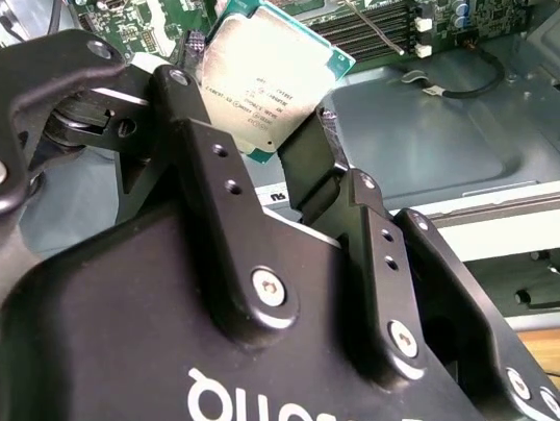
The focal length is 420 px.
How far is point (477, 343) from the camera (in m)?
0.09
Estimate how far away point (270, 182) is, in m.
0.26
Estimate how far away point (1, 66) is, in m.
0.08
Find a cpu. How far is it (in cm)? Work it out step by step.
Location: (269, 83)
Edges: (206, 43), (309, 113)
Size in the image = sqrt((309 - 206)^2 + (113 - 43)^2) = 125 px
Actual size: about 4.5 cm
Distance from the camera = focal length * actual size / size in the image = 420 * 4.5 / 125 = 15.1 cm
